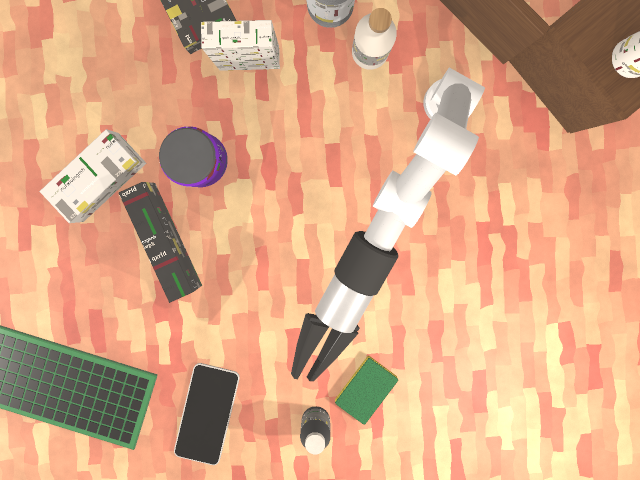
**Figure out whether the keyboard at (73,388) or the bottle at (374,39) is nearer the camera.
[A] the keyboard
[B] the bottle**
B

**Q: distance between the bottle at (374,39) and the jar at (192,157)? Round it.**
1 ft

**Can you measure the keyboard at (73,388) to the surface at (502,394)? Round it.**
2 ft

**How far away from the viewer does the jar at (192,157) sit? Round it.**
4 ft

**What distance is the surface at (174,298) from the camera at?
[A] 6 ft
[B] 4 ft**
B

